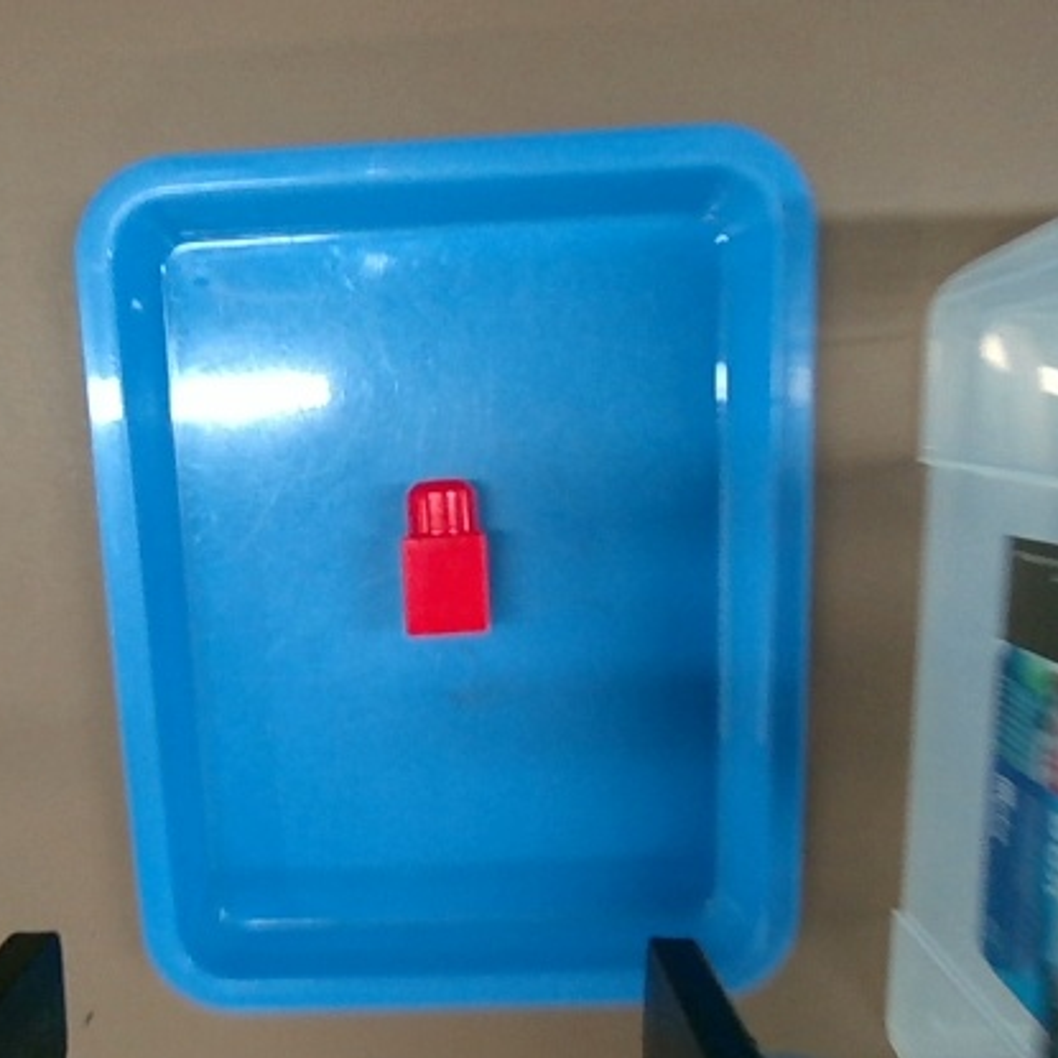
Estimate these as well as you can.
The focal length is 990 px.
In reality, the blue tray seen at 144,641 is 27 cm wide.
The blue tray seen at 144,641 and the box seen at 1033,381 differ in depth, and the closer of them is the box.
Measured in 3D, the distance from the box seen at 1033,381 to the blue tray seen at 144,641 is 31 cm.
